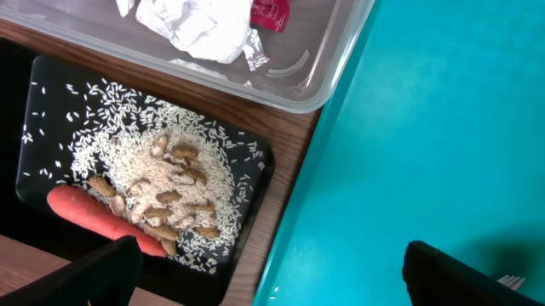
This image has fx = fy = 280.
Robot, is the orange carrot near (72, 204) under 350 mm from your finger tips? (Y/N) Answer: Y
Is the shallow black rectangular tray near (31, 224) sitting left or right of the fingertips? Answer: left
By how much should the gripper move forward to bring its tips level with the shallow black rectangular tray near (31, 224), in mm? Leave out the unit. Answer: 162
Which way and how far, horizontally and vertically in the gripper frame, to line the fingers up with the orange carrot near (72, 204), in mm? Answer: left: 204, then down: 96
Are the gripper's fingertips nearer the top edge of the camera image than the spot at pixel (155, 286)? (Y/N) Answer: Y
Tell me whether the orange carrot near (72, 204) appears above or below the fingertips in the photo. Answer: above
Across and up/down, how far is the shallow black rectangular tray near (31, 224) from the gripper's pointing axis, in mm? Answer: left: 264, then down: 129
